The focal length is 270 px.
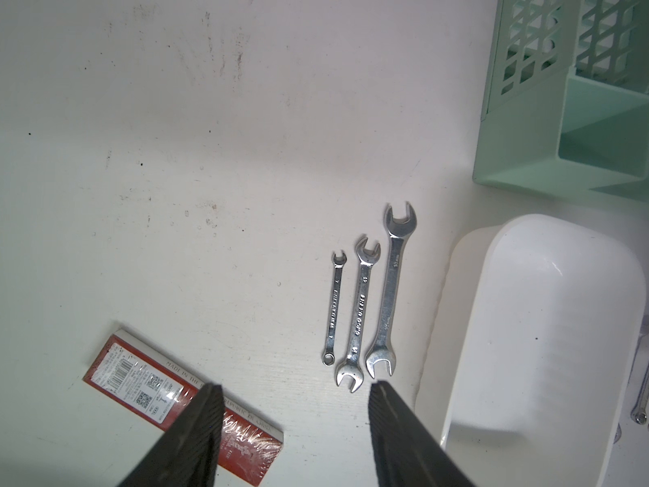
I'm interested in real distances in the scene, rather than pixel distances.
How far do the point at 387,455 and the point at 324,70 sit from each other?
304mm

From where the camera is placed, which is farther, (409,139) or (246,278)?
(409,139)

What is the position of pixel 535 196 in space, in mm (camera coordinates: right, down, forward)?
(236, -50, 331)

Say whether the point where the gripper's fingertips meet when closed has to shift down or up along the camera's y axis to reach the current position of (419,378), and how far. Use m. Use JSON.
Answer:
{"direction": "down", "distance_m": 0.088}

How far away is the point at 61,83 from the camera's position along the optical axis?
235mm

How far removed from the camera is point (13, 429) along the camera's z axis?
231mm

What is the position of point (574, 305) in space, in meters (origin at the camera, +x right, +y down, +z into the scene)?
(0.254, 0.059, 0.306)

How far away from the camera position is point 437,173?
1.016 ft

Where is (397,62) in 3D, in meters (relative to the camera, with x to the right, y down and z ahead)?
(0.076, -0.182, 0.299)

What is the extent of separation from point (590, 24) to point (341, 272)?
0.359m

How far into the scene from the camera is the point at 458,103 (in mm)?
313

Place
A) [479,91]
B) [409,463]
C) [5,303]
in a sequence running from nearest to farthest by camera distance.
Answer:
[409,463], [5,303], [479,91]

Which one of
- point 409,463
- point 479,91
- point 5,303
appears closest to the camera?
point 409,463

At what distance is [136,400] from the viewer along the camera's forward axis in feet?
0.779

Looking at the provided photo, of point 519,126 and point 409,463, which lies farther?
point 519,126

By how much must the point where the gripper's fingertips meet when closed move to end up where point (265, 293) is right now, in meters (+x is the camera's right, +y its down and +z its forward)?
(-0.053, -0.002, 0.181)

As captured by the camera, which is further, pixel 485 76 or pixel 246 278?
pixel 485 76

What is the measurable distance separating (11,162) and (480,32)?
1.628 feet

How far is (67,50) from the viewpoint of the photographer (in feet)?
0.773

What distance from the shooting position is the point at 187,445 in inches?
2.57

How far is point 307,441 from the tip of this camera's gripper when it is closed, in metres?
0.241

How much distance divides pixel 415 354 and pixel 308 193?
0.655 feet

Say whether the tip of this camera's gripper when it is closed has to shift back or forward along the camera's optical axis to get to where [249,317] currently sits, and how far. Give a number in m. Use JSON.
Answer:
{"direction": "forward", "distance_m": 0.178}

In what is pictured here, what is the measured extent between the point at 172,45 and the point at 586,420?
1.715 ft

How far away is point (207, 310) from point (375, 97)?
0.271m

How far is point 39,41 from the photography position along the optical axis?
23.1 centimetres

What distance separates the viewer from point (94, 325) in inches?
9.61
